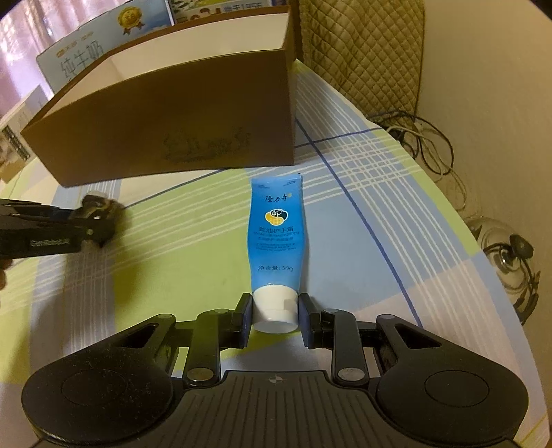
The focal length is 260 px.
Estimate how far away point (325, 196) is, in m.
0.22
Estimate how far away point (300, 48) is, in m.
0.50
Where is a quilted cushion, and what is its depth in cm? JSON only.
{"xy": [365, 47], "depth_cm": 51.9}
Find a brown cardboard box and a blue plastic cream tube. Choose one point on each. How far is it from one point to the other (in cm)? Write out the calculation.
Brown cardboard box: at (200, 94), depth: about 17.7 cm
Blue plastic cream tube: at (276, 227), depth: about 18.0 cm
Offset across the image: about 12.4 cm
Depth offset = 18.0 - 17.7 = 0.3 cm
Total distance = sqrt(offset across the image^2 + depth offset^2) = sqrt(12.4^2 + 0.3^2) = 12.4 cm
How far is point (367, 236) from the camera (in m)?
0.20
